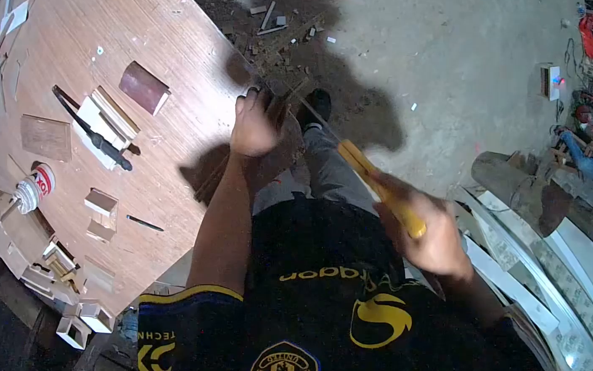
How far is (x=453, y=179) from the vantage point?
1.61 metres

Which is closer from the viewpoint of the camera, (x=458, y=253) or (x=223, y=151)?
(x=458, y=253)

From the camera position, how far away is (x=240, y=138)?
0.45 m

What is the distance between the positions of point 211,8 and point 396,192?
1.18 meters

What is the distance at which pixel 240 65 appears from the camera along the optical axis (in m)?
0.43

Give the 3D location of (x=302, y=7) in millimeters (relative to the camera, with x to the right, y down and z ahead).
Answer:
(5, -814, 989)

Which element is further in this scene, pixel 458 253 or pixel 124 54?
pixel 124 54

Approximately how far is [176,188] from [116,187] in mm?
161

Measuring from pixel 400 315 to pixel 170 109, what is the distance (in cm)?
50.6

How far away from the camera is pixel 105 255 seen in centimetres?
59.3

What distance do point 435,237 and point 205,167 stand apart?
0.45 meters

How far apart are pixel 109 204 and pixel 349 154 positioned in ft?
1.90

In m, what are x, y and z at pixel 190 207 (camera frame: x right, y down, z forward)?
(-0.245, 0.050, 0.559)

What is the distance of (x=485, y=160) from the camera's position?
153.7cm

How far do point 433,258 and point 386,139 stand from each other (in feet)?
4.04

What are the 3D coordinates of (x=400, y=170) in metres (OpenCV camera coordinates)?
(0.632, -0.089, 1.495)

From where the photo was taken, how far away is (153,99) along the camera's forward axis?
1.350ft

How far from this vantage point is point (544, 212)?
107.3cm

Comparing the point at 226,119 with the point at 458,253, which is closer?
the point at 458,253

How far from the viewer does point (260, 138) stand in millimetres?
441

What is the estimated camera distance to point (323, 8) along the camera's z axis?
1.00 m
